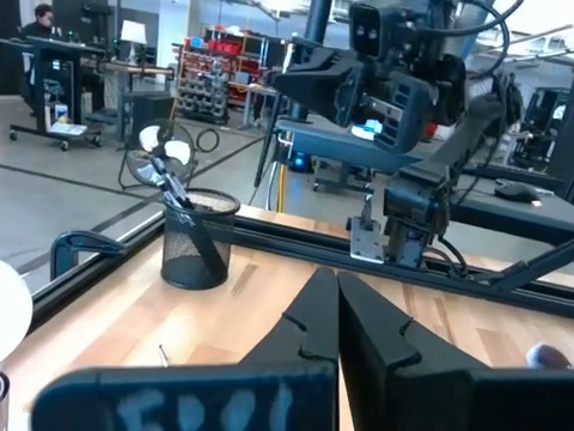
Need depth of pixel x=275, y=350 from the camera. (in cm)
~6.3 centimetres
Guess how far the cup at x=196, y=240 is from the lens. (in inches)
~17.8 inches
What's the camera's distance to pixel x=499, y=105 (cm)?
~58.4 centimetres
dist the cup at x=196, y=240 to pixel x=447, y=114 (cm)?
~32.5 centimetres
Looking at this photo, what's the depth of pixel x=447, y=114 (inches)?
~17.3 inches
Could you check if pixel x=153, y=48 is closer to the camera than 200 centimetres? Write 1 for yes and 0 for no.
0
